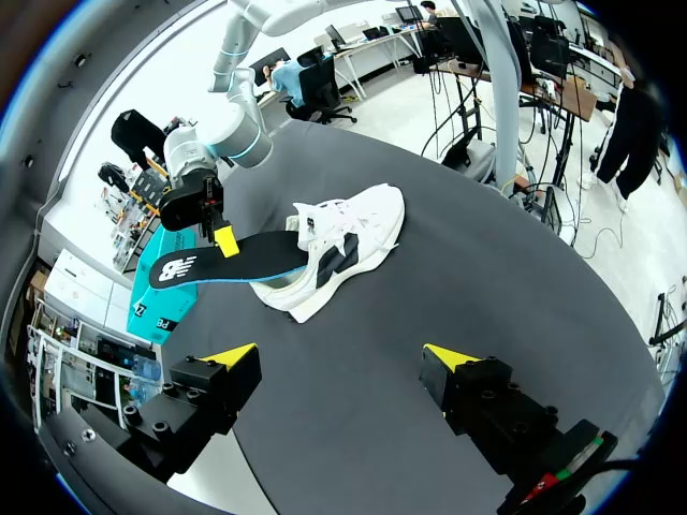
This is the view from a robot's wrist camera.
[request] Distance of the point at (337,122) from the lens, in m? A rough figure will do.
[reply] approximately 2.40 metres
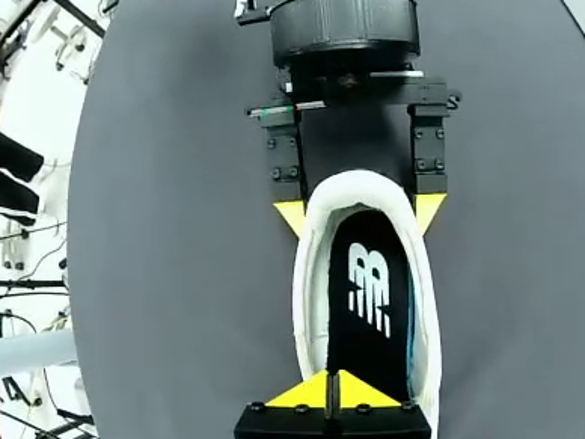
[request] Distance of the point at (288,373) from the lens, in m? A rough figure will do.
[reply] approximately 0.24 metres
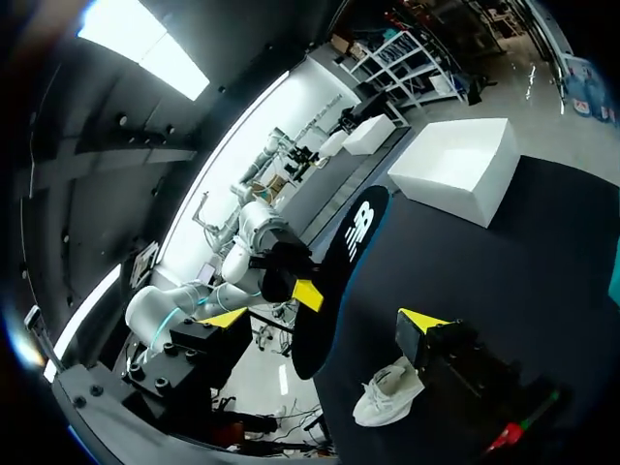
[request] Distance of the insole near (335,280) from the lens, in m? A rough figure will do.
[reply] approximately 0.21 metres
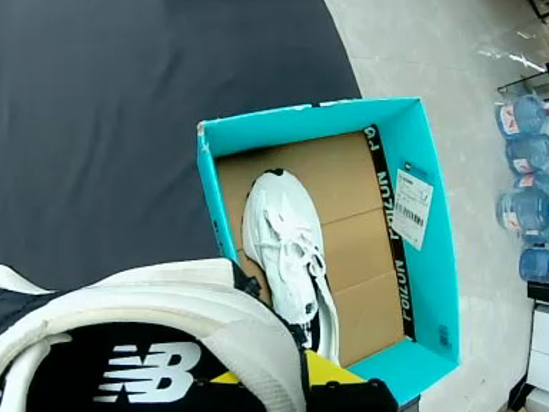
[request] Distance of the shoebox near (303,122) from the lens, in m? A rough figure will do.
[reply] approximately 0.36 metres
